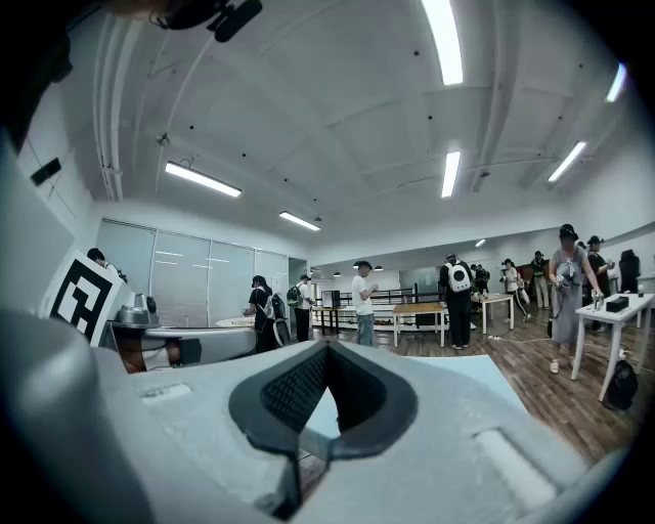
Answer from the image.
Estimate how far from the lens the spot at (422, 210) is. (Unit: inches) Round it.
The depth is 142 inches.
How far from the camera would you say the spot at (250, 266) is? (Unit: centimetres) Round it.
Roughly 338 centimetres from the viewpoint.
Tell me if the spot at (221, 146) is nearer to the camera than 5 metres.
yes
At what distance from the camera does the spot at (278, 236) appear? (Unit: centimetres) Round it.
That's 422 centimetres.
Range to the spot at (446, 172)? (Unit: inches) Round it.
The spot at (446, 172) sits about 69 inches away.
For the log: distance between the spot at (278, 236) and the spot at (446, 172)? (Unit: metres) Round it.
Approximately 4.05 metres.
